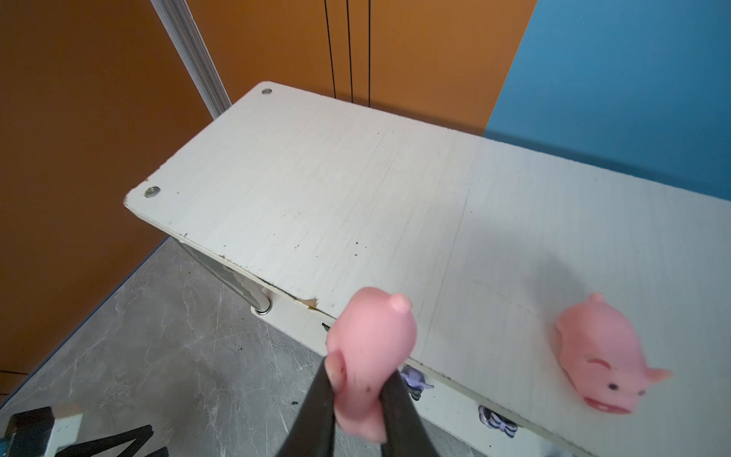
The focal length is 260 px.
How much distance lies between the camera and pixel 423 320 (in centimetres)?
15.4

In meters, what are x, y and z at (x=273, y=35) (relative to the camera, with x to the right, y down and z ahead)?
(-0.150, -0.313, 0.462)

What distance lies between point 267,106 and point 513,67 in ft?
1.02

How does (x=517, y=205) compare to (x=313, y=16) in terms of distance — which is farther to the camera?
(x=313, y=16)

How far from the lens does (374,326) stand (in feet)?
0.28

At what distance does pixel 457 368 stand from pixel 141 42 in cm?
70.0

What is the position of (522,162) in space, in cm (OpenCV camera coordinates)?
(14.4, -4.7, 22.2)

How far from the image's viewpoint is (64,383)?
0.46m

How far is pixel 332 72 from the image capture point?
0.46 meters

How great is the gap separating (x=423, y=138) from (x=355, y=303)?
194mm

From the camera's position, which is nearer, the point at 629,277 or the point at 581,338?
the point at 581,338

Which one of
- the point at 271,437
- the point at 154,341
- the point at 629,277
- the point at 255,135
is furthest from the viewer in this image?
the point at 154,341

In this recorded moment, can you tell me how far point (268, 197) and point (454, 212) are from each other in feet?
0.49

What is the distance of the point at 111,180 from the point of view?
0.51 metres

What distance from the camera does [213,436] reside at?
40.8cm

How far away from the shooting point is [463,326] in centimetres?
15.1

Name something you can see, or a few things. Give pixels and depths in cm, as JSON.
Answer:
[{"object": "pink pig", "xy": [372, 340], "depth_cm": 8.3}]

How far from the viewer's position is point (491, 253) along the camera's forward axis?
0.578ft
